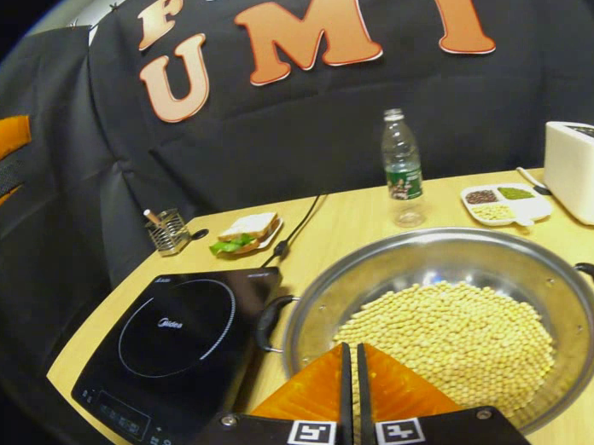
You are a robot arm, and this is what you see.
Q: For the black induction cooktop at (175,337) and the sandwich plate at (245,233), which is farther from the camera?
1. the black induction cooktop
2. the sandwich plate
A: 2
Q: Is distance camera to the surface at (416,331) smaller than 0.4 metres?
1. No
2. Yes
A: 2
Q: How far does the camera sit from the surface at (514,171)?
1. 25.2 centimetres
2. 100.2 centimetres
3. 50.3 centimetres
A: 3
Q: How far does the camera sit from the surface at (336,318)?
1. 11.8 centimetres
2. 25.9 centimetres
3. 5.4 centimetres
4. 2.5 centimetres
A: 2
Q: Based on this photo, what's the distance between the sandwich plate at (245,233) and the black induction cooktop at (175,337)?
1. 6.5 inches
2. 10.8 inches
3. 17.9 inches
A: 2
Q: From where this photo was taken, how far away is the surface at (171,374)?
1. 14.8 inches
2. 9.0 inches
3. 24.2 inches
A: 2
